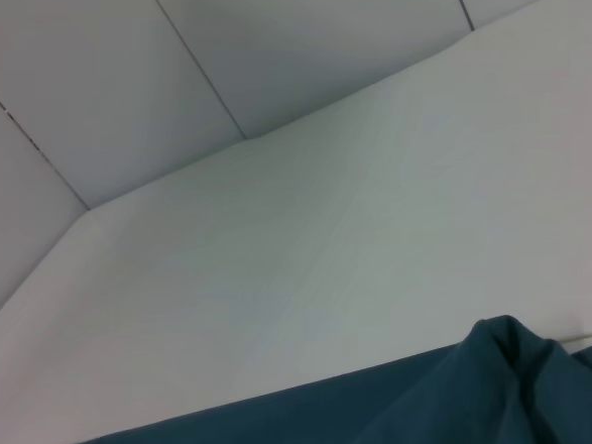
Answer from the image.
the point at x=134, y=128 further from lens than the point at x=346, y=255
Yes

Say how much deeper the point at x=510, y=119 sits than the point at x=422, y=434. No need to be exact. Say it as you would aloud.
Two hundred ninety-two millimetres

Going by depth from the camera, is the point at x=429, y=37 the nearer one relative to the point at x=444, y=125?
No

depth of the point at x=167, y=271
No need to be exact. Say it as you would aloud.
Seven hundred forty-seven millimetres

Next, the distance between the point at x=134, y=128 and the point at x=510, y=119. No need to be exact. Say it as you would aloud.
Six hundred ninety millimetres

